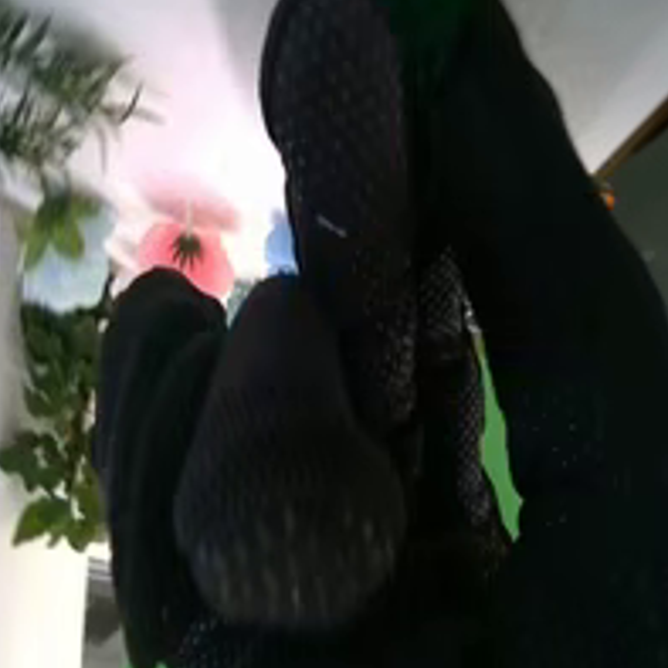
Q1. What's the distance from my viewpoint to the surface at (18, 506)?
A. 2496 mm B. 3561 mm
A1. A

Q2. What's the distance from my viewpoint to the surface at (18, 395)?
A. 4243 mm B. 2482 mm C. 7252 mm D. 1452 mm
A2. B

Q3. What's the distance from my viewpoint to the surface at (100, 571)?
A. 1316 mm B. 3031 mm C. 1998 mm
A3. B

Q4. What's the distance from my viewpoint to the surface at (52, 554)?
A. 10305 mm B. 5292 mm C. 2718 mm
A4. C

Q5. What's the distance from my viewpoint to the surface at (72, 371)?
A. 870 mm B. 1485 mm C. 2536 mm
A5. C

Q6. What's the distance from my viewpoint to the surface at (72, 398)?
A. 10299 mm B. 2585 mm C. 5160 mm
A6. B

